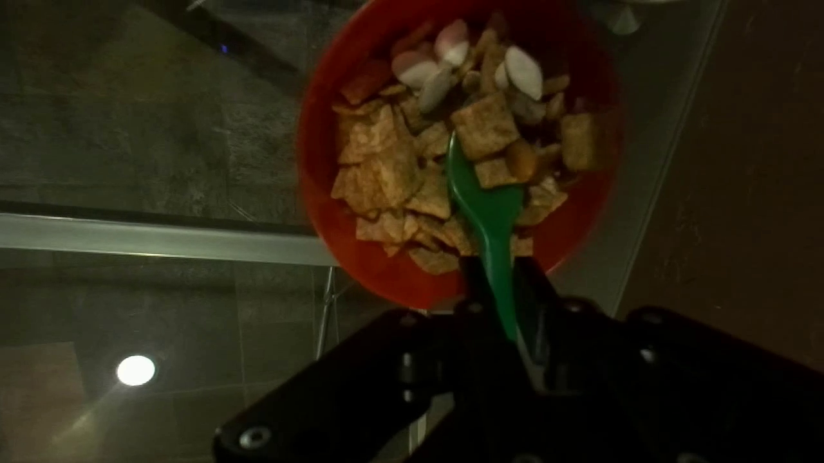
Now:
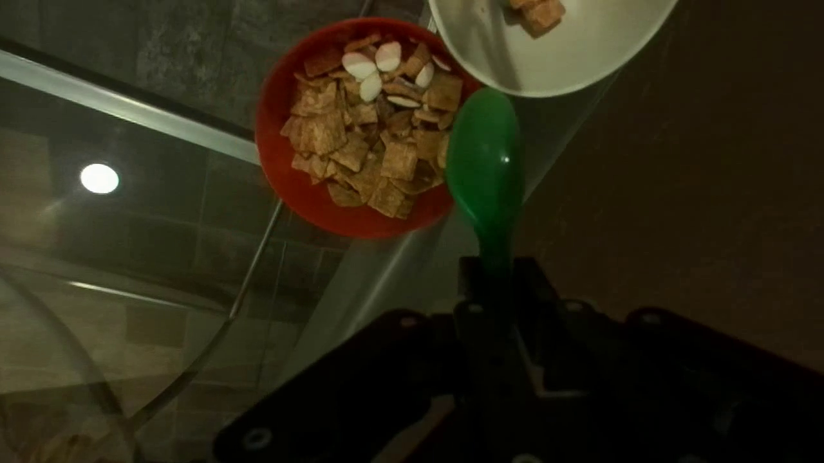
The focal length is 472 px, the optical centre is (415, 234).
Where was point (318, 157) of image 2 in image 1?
[390, 213]
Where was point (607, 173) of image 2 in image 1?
[735, 140]
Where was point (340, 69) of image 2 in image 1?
[392, 83]
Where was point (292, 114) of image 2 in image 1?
[342, 165]
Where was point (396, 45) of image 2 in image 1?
[460, 23]
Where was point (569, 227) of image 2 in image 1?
[706, 227]
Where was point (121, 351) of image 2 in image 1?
out of view
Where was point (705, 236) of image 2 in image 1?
out of view
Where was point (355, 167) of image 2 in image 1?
[444, 211]
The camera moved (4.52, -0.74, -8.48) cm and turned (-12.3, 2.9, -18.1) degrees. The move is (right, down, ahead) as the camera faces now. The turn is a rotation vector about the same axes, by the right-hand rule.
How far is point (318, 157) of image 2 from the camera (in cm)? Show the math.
Match in image 1: (390, 213)
Lens distortion: small
With the camera's turn undone = (390, 213) rotated by (12.3, -2.9, 18.1) degrees = (389, 99)
Parallax in x = 389 − 318 = 71 px
Pixels from centre = 389 − 415 = -26 px
Depth = (focal length × move right − pixels from centre × move ahead) / parallax = (472 × 4.52 − (-26) × (-8.48)) / 71 = (2133.44 − 220.48) / 71 = 1912.96 / 71 = 26.9 cm
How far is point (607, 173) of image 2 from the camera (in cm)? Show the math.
Match in image 1: (735, 140)
Lens distortion: small
With the camera's turn undone = (735, 140) rotated by (12.3, -2.9, 18.1) degrees = (743, 140)
Parallax in x = 743 − 607 = 136 px
Pixels from centre = 743 − 415 = 328 px
Depth = (focal length × move right − pixels from centre × move ahead) / parallax = (472 × 4.52 − 328 × (-8.48)) / 136 = (2133.44 − (-2781.44)) / 136 = 4914.88 / 136 = 36.1 cm
